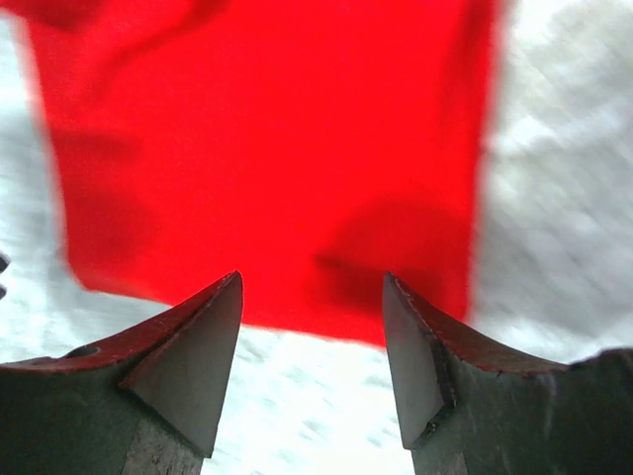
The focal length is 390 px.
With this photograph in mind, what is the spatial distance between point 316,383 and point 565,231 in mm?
144

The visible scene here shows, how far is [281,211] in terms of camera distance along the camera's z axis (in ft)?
0.60

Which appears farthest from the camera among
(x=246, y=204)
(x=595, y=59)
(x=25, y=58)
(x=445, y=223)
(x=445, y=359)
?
(x=25, y=58)

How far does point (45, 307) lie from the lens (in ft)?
0.94

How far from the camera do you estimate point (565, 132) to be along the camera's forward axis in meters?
0.13

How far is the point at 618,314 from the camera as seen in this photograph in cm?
14.7

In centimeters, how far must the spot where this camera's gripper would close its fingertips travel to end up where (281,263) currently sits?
4.7

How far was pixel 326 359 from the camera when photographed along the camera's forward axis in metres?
0.21

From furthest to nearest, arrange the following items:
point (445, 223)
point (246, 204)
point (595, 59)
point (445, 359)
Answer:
point (246, 204) > point (445, 223) > point (595, 59) > point (445, 359)

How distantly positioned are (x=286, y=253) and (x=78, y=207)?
5.44 inches

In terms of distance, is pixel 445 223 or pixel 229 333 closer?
pixel 229 333

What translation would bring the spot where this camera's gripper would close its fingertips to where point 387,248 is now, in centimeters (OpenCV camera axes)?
(3.3, -1.3, 2.0)

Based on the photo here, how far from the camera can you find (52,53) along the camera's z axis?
0.20 m

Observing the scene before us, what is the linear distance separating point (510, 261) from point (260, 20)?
140 mm

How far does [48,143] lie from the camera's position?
0.744 feet

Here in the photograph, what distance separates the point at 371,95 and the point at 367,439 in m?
0.18

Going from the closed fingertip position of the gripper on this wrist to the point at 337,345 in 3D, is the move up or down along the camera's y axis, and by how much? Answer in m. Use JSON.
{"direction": "down", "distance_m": 0.038}

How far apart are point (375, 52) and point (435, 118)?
33 millimetres

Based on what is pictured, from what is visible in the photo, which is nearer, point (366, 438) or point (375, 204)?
point (375, 204)

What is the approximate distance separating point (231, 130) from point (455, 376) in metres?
0.15

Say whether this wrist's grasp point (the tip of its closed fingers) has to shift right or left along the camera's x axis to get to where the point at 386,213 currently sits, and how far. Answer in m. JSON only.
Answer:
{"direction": "right", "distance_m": 0.031}

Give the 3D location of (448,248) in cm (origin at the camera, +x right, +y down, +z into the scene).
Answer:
(5.1, 0.5, 15.9)

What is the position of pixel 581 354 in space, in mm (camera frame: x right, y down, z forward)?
(105, 49, 157)

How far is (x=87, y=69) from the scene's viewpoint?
0.20 metres

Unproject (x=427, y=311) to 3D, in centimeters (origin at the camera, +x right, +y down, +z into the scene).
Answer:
(2.8, 2.0, 10.4)

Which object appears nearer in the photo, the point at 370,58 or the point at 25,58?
the point at 370,58

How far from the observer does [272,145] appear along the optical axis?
6.86 inches
